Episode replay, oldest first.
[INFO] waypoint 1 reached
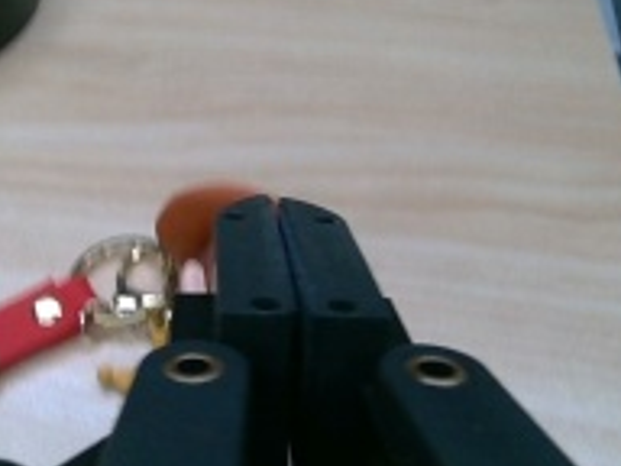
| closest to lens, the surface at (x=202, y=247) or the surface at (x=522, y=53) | The surface at (x=202, y=247) |
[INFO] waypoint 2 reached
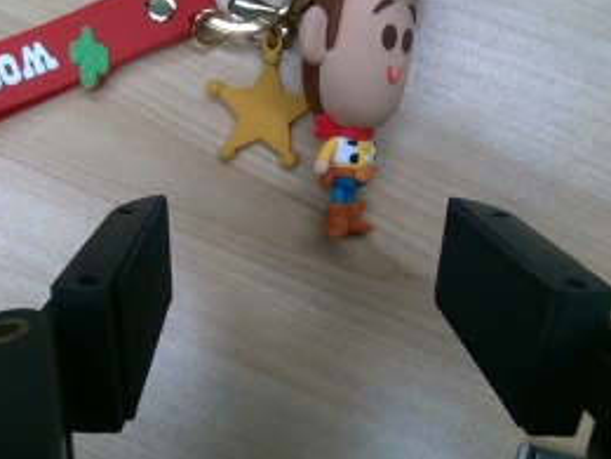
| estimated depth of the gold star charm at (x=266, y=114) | 5.1 inches |
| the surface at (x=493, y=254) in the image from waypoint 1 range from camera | 8.3 inches |
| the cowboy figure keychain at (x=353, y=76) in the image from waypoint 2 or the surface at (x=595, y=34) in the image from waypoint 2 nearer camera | The cowboy figure keychain at (x=353, y=76) in the image from waypoint 2 |
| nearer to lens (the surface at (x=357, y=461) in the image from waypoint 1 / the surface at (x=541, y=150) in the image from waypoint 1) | The surface at (x=357, y=461) in the image from waypoint 1 |
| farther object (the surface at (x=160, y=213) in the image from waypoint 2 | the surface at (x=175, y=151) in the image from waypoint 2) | The surface at (x=175, y=151) in the image from waypoint 2 |
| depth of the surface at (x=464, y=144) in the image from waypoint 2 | 5.3 inches |
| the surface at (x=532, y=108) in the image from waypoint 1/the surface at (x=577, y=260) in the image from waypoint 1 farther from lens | The surface at (x=532, y=108) in the image from waypoint 1 |
